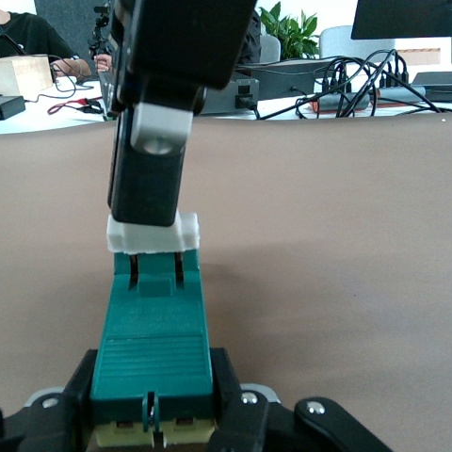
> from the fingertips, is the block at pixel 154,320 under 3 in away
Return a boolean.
true
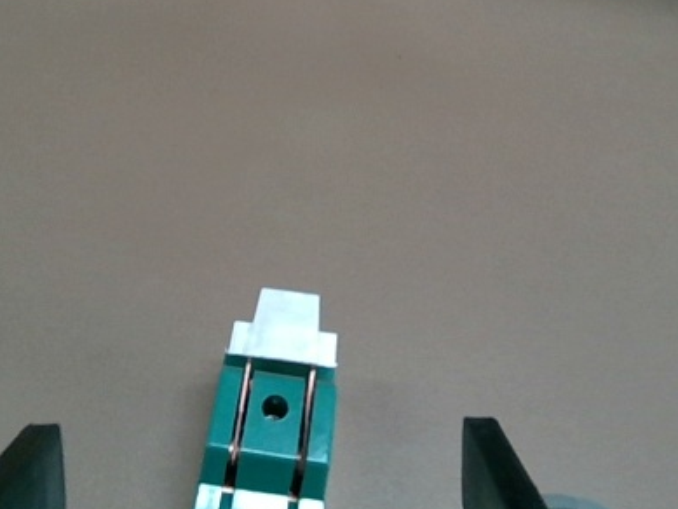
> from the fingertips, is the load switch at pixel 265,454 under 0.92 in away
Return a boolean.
false
